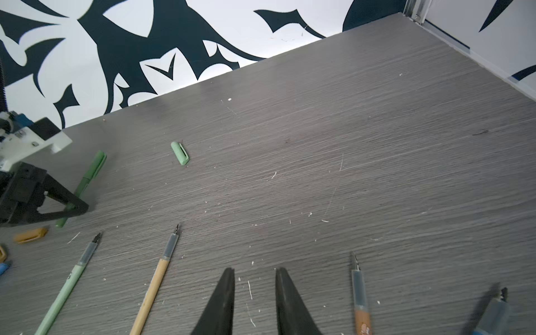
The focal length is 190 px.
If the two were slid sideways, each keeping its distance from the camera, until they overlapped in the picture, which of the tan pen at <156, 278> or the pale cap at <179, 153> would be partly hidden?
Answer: The pale cap
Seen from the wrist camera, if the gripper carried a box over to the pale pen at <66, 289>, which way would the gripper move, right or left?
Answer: Left
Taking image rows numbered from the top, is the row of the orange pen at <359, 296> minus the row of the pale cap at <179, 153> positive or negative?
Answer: Positive
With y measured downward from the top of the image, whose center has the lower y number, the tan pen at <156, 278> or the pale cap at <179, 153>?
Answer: The pale cap
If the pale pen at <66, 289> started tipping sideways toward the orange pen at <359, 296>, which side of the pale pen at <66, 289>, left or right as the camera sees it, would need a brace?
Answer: Right
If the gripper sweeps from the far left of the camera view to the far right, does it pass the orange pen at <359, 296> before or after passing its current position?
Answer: After
